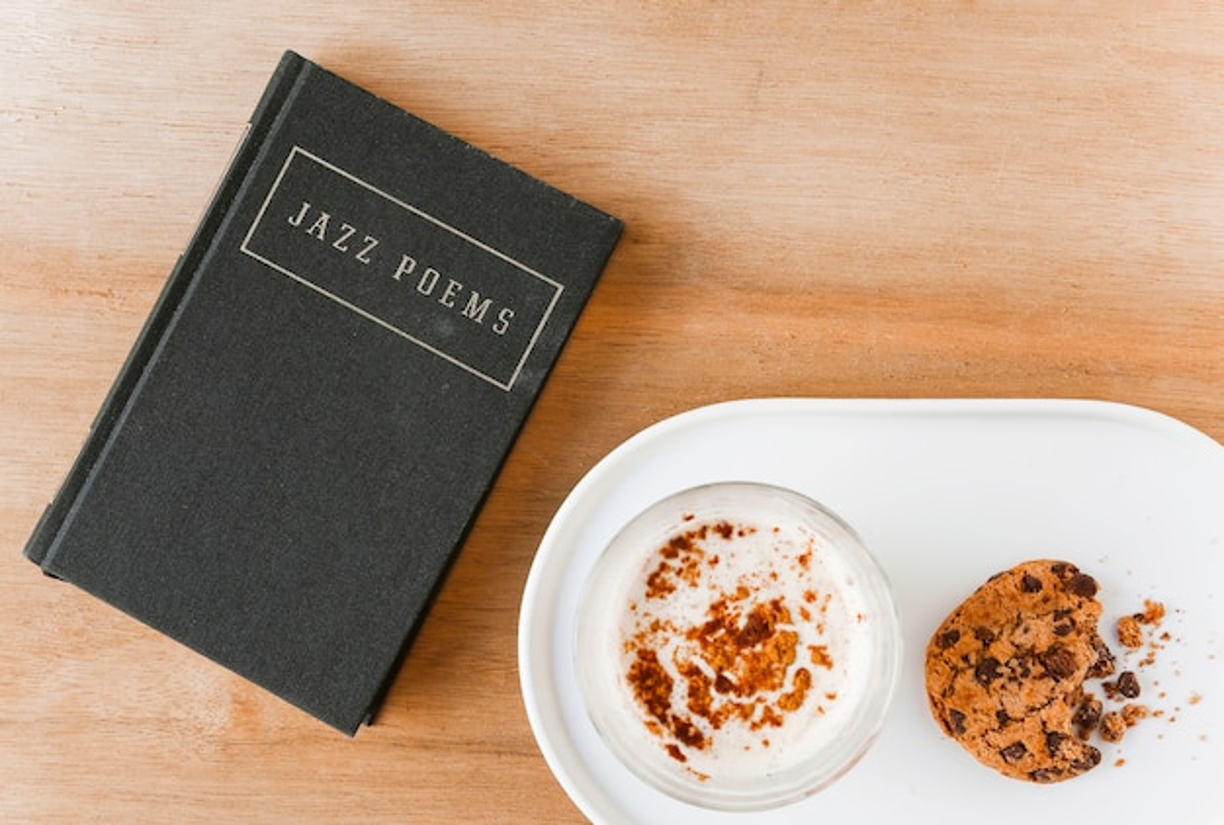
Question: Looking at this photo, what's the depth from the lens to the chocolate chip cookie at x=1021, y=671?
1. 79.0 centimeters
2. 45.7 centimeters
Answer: 2

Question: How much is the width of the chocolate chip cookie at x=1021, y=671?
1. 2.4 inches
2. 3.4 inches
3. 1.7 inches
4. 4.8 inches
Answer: 1

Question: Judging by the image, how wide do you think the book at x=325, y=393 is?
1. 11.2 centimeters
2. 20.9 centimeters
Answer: 1

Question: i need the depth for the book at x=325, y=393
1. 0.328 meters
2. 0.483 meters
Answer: 2

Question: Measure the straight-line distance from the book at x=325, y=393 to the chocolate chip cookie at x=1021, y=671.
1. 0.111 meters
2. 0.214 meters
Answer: 2

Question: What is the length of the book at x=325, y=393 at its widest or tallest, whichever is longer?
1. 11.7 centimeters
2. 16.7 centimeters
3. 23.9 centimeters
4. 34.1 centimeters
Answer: 2

